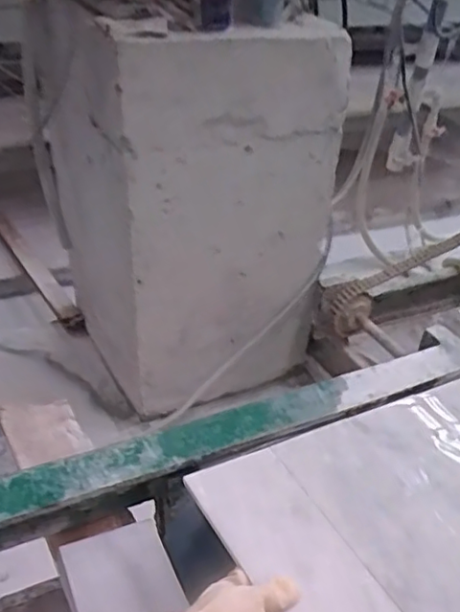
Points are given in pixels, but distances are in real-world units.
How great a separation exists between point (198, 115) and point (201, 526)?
973 mm

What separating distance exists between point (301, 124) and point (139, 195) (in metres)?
0.399

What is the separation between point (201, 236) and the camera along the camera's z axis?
1.506 m

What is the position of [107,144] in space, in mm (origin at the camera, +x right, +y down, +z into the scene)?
(-249, -311, 1430)

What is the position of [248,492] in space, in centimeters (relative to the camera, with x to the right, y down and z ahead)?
(1.8, 18.7, 59.1)

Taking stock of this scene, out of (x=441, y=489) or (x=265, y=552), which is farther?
(x=441, y=489)

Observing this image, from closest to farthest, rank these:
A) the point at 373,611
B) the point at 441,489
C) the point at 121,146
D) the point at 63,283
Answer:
the point at 373,611 < the point at 441,489 < the point at 121,146 < the point at 63,283

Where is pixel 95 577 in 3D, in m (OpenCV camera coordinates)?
(-0.137, 0.274, 0.588)

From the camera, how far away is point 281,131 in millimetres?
1505

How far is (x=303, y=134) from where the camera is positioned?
1531 millimetres

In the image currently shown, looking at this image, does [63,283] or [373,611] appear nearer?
[373,611]

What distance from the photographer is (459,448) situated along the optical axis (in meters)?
0.654

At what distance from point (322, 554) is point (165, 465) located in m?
0.212

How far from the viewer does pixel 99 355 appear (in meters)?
1.933

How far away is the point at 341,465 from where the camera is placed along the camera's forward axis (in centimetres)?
62.7

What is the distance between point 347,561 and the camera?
52.4 cm

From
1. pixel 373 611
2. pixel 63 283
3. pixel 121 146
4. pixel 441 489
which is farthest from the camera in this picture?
pixel 63 283

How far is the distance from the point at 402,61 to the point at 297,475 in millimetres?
1926

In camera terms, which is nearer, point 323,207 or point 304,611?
point 304,611

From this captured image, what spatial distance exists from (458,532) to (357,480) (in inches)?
4.39

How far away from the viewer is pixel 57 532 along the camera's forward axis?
2.166 feet

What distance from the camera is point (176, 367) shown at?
1.661 m

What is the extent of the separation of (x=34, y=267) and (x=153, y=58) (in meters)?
1.317
